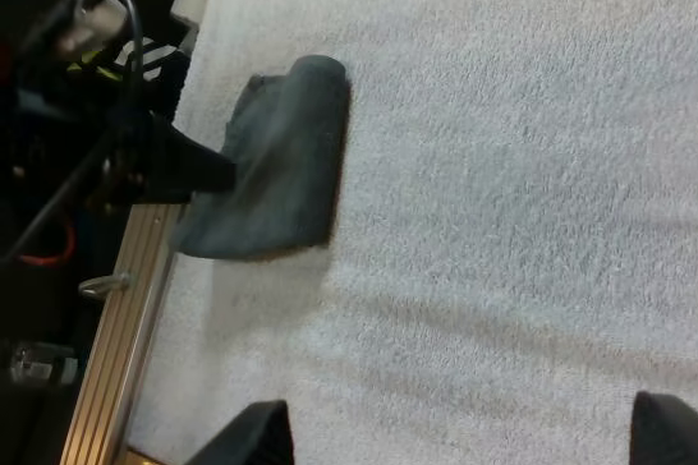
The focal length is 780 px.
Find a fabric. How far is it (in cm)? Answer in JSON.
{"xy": [578, 221], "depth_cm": 41.4}
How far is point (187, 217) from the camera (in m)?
0.638
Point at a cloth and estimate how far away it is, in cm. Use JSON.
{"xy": [285, 128], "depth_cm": 56.5}
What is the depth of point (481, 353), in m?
0.433
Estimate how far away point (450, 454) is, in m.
0.430
